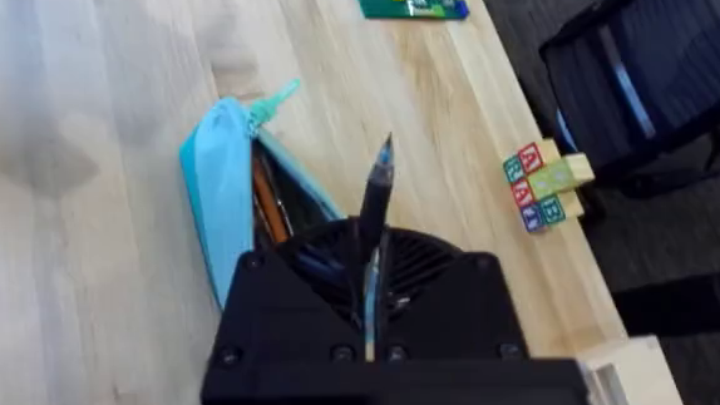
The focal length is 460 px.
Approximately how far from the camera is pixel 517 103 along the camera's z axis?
0.615m

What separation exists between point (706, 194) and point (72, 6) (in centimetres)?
282.6

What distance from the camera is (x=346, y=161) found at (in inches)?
18.72

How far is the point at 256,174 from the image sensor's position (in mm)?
375

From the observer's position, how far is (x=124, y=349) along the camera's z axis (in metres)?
0.344

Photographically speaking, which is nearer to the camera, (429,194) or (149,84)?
(149,84)

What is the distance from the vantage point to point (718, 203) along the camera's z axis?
236.8 cm

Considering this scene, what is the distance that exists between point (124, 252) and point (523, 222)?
420 millimetres

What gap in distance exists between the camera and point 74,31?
408 millimetres

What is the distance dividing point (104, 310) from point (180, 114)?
179 millimetres

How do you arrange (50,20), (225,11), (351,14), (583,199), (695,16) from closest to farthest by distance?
(50,20) → (225,11) → (351,14) → (695,16) → (583,199)

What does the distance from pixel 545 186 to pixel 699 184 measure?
2.412 m

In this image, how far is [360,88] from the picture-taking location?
1.692 ft

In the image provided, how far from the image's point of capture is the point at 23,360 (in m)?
0.320

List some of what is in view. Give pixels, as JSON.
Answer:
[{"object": "pens", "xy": [375, 210]}]

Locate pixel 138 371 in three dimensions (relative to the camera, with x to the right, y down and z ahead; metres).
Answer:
(-0.163, 0.125, 0.343)

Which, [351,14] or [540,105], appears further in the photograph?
[540,105]

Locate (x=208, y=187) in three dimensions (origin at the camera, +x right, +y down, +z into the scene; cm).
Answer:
(-12.0, -1.2, 36.6)
